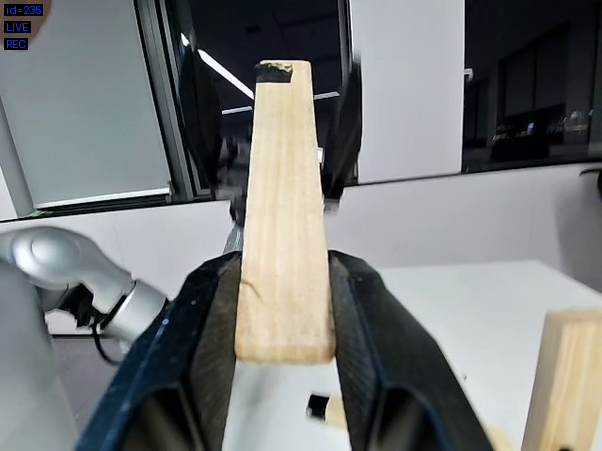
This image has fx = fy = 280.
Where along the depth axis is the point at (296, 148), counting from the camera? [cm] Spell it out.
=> Thirteen centimetres.
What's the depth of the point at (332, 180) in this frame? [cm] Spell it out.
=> Sixteen centimetres.
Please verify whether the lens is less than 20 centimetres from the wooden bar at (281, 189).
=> Yes.
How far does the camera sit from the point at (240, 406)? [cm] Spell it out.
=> Forty-four centimetres.
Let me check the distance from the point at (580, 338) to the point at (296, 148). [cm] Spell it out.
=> Twenty-two centimetres.
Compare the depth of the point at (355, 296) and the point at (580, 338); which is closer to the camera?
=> The point at (355, 296).
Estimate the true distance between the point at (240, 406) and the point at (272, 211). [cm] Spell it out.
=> Forty-three centimetres.
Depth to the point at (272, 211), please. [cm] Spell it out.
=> Eleven centimetres.
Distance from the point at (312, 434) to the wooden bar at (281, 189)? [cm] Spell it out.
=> Thirty-nine centimetres.
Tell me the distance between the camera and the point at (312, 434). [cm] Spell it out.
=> Thirty-eight centimetres.
